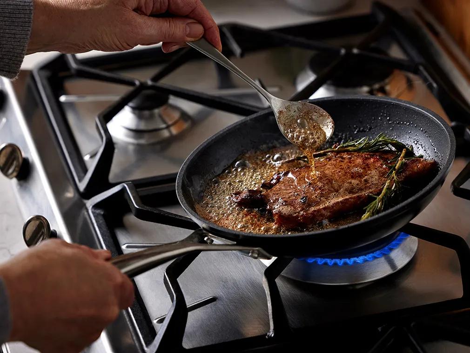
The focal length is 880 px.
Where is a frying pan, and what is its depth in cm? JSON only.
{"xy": [345, 128], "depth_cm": 86.6}
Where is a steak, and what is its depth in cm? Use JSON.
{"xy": [331, 187], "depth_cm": 77.2}
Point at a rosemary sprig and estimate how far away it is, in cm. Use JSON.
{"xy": [365, 147], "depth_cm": 82.2}
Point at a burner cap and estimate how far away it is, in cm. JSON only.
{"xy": [352, 70], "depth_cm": 102.4}
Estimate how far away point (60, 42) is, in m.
0.837
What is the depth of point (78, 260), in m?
0.633
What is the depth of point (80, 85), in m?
1.079
